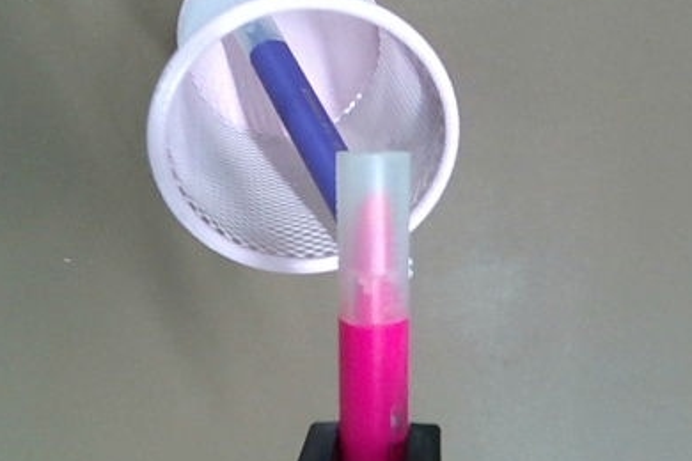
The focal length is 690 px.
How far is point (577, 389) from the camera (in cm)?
44.2
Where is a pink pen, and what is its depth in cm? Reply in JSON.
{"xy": [373, 183], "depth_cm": 14.3}
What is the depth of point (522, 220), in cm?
35.9
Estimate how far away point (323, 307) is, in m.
0.35
